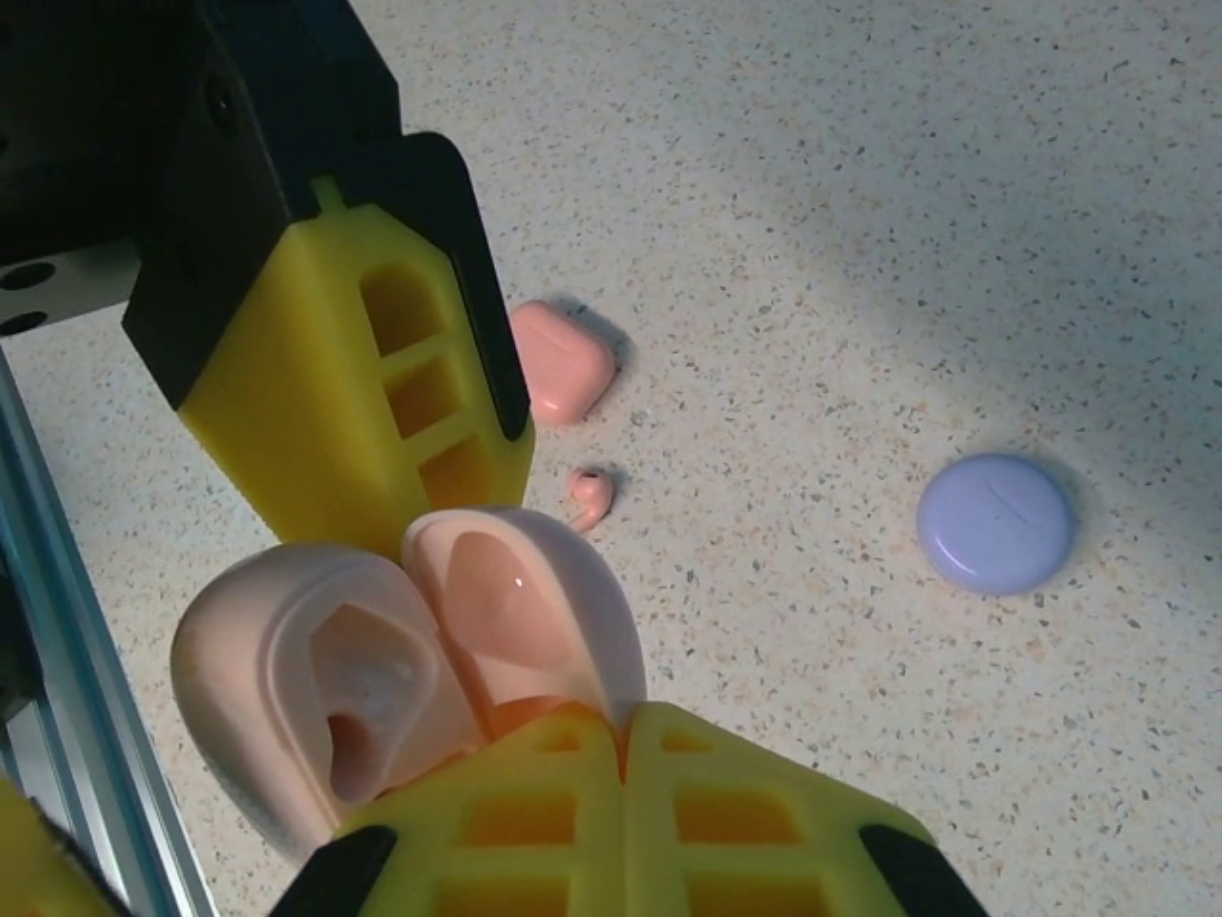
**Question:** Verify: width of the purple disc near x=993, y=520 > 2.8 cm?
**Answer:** Yes

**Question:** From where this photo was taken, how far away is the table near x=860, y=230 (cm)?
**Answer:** 31.7

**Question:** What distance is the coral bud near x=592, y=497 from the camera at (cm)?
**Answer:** 31.0

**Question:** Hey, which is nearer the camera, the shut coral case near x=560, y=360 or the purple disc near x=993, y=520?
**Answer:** purple disc

